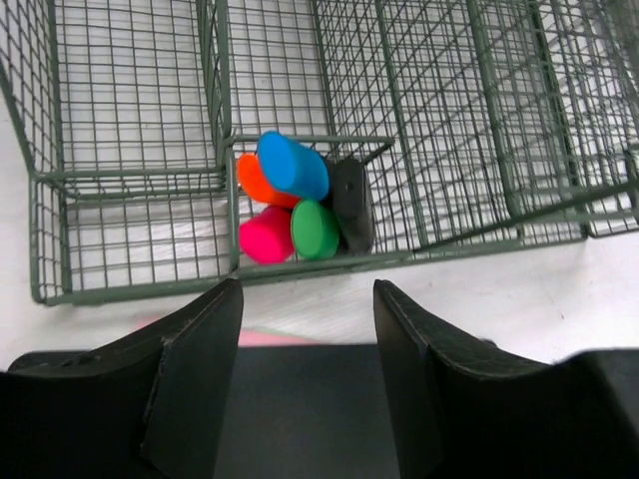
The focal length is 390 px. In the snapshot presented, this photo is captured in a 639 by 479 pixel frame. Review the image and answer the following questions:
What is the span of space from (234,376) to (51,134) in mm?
173

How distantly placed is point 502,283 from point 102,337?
0.27m

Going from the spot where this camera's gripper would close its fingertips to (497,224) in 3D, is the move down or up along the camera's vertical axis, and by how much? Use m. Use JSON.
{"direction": "up", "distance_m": 0.024}

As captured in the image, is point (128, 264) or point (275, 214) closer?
point (275, 214)

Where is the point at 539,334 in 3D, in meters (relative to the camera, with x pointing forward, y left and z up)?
(0.296, -0.166, -0.068)

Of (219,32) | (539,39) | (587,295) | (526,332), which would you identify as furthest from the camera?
(539,39)

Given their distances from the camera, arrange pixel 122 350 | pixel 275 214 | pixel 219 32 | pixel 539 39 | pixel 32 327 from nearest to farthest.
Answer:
pixel 122 350 < pixel 219 32 < pixel 275 214 < pixel 32 327 < pixel 539 39

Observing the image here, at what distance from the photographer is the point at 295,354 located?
0.24m

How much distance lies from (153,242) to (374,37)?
22.3 cm

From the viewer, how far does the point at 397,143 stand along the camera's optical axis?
288 mm

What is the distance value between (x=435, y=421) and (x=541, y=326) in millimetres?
273

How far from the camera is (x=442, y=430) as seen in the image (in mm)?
67

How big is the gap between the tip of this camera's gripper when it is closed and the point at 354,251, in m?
0.03

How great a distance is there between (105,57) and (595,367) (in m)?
0.28

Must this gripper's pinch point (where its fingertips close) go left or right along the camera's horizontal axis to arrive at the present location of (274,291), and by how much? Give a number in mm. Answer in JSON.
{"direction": "left", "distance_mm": 24}

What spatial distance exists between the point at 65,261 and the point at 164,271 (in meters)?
0.05

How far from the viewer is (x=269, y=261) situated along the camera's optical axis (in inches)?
6.55

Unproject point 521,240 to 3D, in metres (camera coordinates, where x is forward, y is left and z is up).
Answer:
(0.301, -0.154, 0.003)

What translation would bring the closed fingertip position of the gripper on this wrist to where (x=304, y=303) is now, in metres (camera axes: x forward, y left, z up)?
(0.098, 0.006, -0.021)

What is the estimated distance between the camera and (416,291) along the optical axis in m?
0.27

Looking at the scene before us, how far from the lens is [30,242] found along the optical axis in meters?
0.17

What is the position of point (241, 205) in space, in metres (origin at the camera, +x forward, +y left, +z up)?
(0.240, 0.050, 0.025)

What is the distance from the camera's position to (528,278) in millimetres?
302

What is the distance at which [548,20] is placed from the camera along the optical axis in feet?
1.17

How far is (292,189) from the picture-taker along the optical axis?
0.14m

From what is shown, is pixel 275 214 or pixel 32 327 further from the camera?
pixel 32 327

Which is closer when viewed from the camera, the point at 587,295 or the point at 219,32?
the point at 219,32
